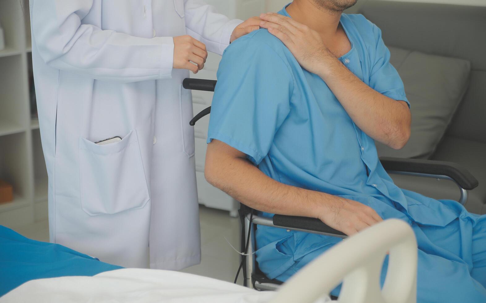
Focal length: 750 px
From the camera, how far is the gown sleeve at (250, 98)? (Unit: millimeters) about 1601 millimeters
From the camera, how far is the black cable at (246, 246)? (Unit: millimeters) about 1673 millimeters
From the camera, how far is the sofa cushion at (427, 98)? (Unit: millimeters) about 2489 millimeters
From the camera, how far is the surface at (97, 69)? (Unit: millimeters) about 1655 millimeters
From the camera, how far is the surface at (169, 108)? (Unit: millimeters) about 1856 millimeters
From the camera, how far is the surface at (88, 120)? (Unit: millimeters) about 1723 millimeters
